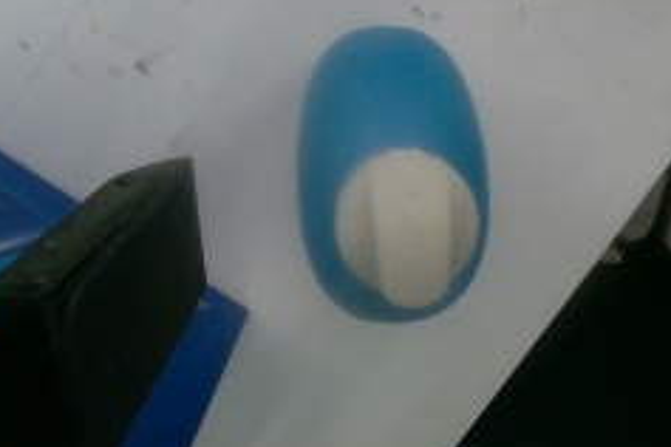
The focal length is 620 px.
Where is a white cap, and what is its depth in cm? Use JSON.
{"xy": [406, 210], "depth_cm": 13.0}
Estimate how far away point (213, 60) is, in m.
0.32
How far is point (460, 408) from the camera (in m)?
0.35
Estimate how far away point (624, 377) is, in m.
0.43
